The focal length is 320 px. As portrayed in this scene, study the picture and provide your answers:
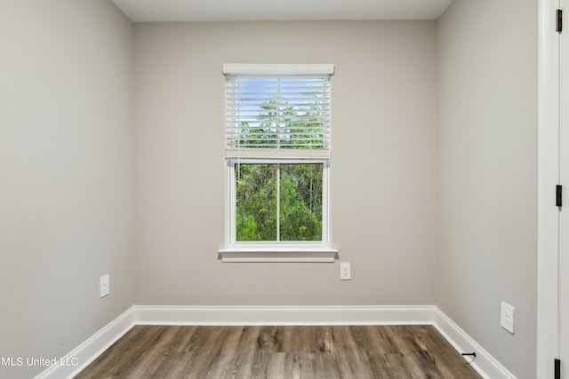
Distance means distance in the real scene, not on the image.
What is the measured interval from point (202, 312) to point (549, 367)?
215 cm

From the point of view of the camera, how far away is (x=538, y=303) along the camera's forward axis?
57.9 inches

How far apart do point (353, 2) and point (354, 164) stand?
116 cm

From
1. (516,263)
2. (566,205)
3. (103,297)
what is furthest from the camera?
(103,297)

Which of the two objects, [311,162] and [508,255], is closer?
[508,255]

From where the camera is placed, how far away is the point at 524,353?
158 cm

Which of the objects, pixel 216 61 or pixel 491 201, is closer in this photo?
pixel 491 201

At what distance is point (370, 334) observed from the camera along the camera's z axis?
7.73 feet

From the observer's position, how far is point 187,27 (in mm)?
2531

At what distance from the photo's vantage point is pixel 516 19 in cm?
164

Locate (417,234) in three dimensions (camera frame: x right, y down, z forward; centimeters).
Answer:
(105, 36, 254)

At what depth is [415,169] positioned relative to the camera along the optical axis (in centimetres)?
253

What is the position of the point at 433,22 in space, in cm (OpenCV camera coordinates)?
(117, -132, 253)

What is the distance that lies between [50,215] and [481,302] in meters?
2.49

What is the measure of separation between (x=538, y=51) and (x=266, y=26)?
1801 millimetres

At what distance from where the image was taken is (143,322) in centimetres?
254

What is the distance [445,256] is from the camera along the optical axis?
94.0 inches

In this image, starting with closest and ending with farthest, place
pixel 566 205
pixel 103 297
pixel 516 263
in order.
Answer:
pixel 566 205
pixel 516 263
pixel 103 297

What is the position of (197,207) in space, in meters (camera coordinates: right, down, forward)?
(-0.69, 0.14, 2.55)

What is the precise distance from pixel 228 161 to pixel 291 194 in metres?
0.59

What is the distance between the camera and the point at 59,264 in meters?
1.76

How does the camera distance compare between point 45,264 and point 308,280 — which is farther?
point 308,280

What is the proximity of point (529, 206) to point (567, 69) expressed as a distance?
0.62 metres
